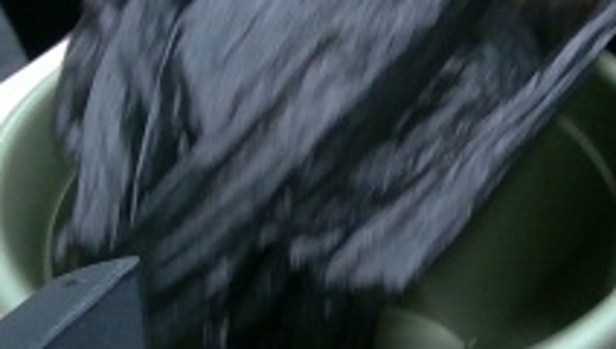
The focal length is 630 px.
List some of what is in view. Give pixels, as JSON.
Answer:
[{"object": "bag", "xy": [315, 111]}]

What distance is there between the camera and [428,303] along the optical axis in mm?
366

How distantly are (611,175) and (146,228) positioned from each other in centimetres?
15.8

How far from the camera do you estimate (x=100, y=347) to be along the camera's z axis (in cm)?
8.1

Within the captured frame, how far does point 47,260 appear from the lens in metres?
0.219

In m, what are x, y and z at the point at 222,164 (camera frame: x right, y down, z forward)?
(-0.023, -0.002, 0.177)

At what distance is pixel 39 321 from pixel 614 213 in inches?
7.65

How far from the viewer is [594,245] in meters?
0.228

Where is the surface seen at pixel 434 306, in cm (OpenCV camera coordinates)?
(7.5, 7.8, 36.3)

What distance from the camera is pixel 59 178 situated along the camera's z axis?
0.238m

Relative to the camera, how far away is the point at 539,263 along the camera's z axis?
0.277 m

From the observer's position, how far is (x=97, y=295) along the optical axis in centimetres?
8.1

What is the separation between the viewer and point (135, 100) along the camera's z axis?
196mm

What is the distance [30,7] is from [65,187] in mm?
1527
